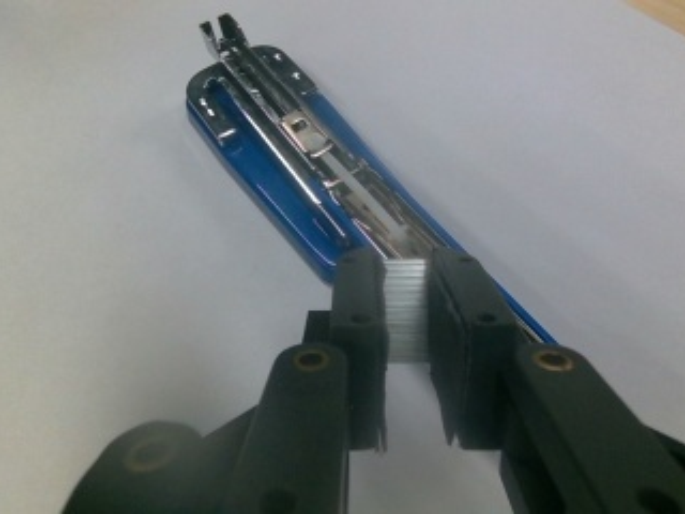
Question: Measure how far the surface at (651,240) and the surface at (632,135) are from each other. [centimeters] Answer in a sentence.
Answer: The surface at (651,240) and the surface at (632,135) are 6 centimeters apart.

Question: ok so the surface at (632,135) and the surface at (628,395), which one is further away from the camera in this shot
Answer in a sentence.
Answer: From the camera's viewpoint, the farther of the surface at (632,135) and the surface at (628,395) is the surface at (632,135).

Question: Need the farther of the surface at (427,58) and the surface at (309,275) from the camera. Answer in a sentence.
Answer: From the camera's viewpoint, the farther of the surface at (427,58) and the surface at (309,275) is the surface at (427,58).

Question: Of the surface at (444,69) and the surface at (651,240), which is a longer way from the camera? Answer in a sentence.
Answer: Of the surface at (444,69) and the surface at (651,240), the camera is farther from the surface at (444,69).

